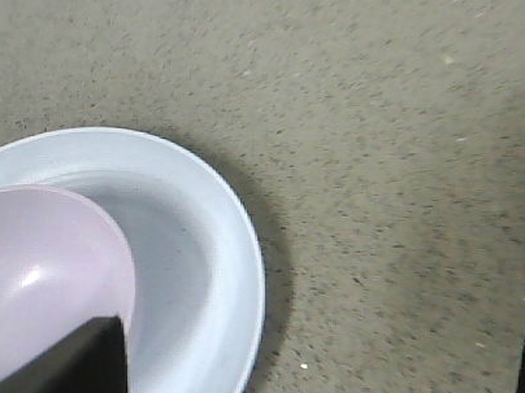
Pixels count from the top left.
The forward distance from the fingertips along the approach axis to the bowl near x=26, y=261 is 22.7cm.
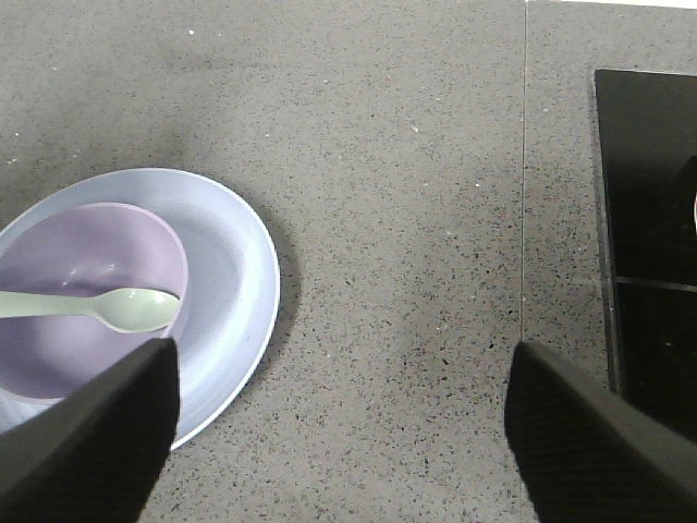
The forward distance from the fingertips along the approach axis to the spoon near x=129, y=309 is 22.5cm.
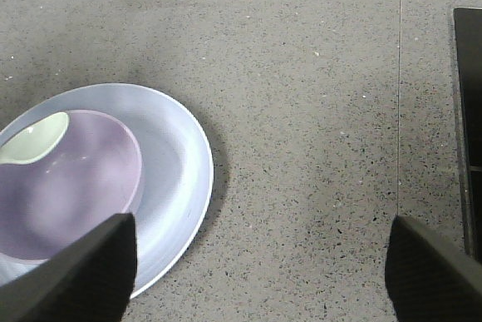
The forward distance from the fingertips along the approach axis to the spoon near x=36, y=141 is 25.5cm.
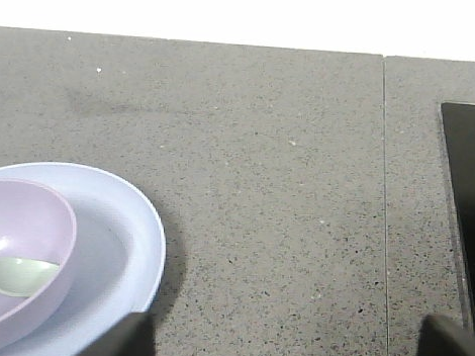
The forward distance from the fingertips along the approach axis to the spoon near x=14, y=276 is 21.5cm.
